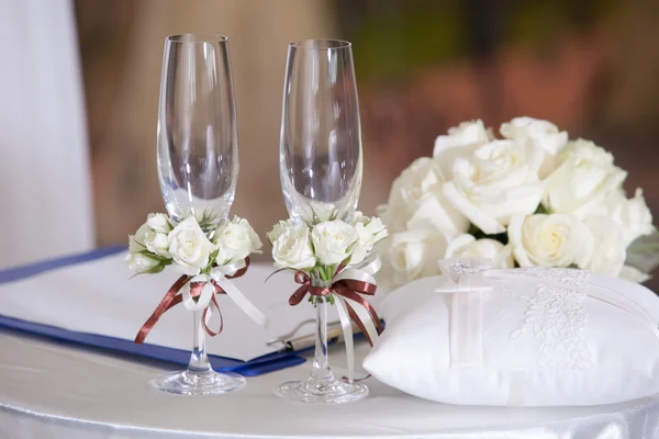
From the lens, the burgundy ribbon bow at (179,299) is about 42 inches away.
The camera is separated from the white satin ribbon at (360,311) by 42 inches.
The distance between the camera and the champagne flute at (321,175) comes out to 40 inches.
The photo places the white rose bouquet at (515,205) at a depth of 46 inches.
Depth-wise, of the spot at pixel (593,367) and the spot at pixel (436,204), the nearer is the spot at pixel (593,367).
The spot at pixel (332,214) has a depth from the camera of 40 inches.
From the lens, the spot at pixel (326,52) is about 39 inches away.
